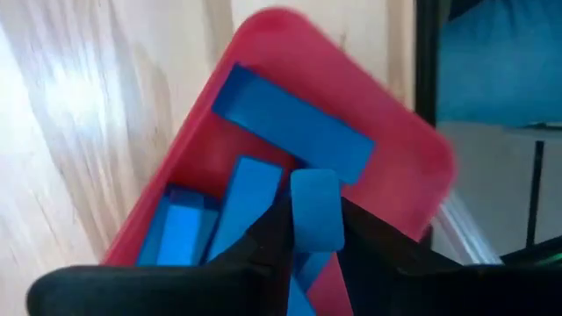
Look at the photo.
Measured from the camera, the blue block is 82 mm away.
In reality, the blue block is 15 mm wide.
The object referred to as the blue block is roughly 24 mm long.
